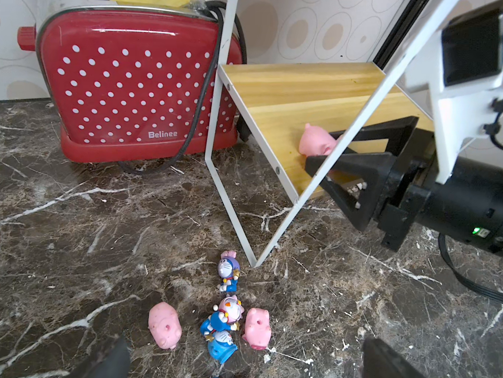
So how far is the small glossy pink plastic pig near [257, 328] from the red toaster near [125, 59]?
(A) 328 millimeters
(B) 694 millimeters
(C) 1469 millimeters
A
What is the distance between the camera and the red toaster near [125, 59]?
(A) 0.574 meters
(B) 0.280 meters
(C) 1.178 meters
B
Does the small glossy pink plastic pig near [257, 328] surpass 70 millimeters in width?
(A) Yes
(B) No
B
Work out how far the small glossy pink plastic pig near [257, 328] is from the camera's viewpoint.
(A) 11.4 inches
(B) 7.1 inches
A
